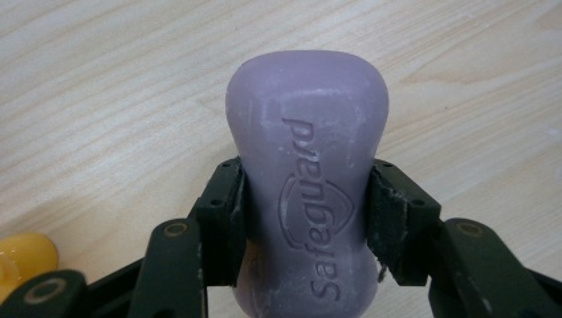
The wood table at (100, 100) — depth? In cm, please.
Answer: 14.2
Report the depth value at the purple soap bar at (308, 172). In cm, please.
Answer: 7.6
Distance of the yellow bowl at (20, 261) from the lens? In cm, please.
Answer: 11.8
How far off is the point at (15, 241) from whoever took this picture? In cm, please.
Answer: 12.7
Does the point at (414, 164) lie farther from the camera than the point at (308, 231)? True or false?
Answer: True
